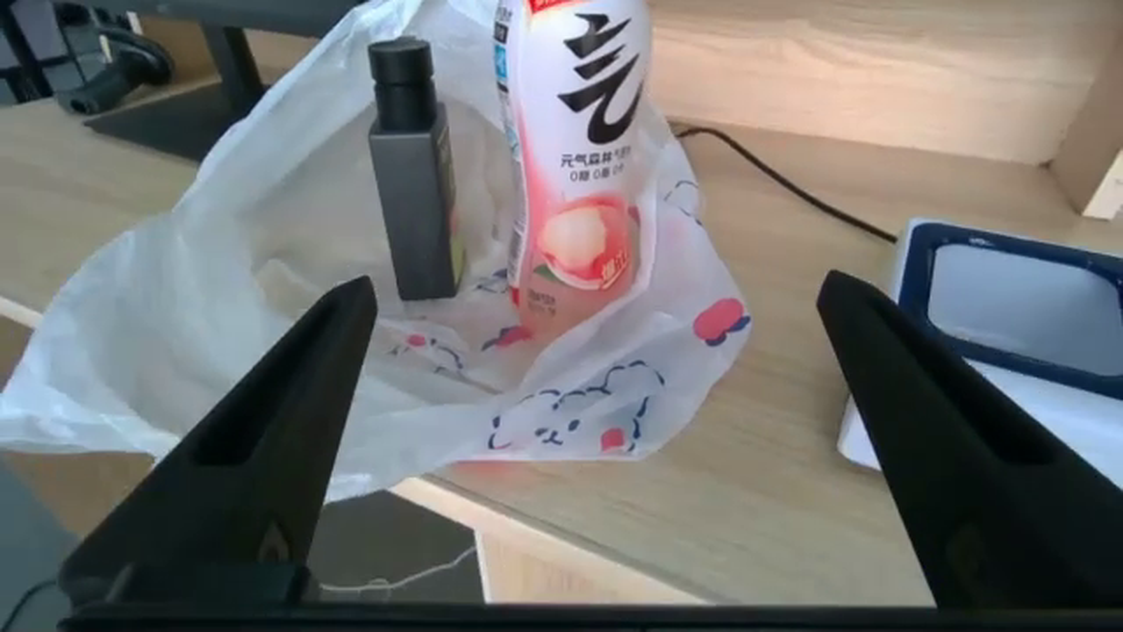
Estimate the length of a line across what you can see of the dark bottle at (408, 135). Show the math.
Physical size ~ 13.5 cm
Edge pixels: (396, 41), (429, 299)
Size in pixels = sqrt((429 - 396)**2 + (299 - 41)**2) = 260 px
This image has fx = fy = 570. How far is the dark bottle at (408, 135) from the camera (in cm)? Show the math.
Distance from the camera = focal length * physical size / size in pixels = 570 * 13.5 / 260 = 29.6 cm
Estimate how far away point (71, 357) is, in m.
0.23
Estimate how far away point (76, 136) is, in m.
0.64
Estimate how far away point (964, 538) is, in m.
0.08
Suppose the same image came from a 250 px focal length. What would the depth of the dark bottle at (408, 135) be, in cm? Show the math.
Distance from the camera = focal length * physical size / size in pixels = 250 * 13.5 / 260 = 13.0 cm
